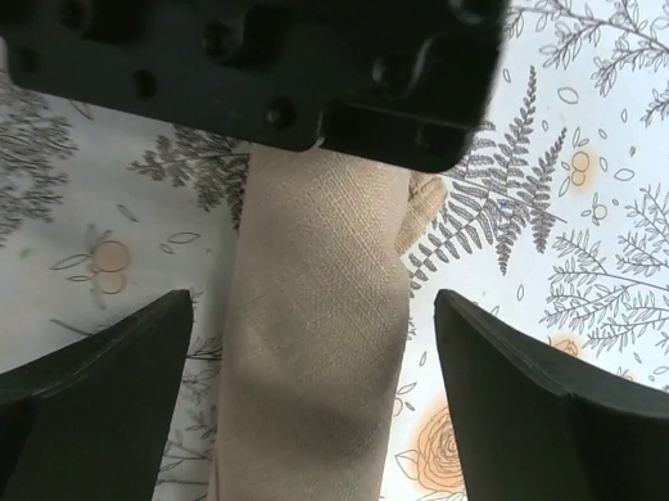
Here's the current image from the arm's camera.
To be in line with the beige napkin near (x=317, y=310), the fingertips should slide 0.002 m right.
